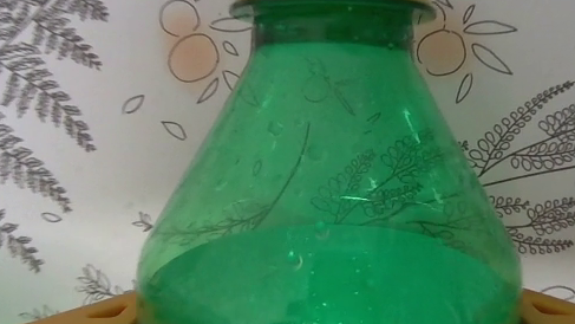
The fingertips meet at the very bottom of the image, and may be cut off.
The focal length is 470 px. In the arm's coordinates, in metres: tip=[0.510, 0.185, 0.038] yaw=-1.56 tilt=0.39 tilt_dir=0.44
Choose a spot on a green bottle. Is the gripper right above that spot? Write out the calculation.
Green bottle: pixel (331, 272)
Spot straight below the gripper: (342, 275)
Offset right in the image ≈ 0.005 m, ignoring height (the point only appears left of the landing spot because of the viewpoint)
Offset up in the image ≈ 0.020 m
Image right, in the arm's axes = (cos(yaw), sin(yaw)) = (cos(-1.56), sin(-1.56)) = (0.011, -1.000)
Image up, in the arm's axes = (-sin(yaw), cos(yaw)) = (1.000, 0.011)
Move = offset right × image right + offset up × image up = 0.005 × (0.011, -1.000) + 0.020 × (1.000, 0.011) = (0.020, -0.005) m
New position = tip + move = (0.510, 0.185) + (0.020, -0.005) = (0.530, 0.180) m
Length of the move = √(0.020² + (-0.005)²) = 0.021 m
Lined up (within 0.02 m)? 0.021 ≥ 0.02, so no
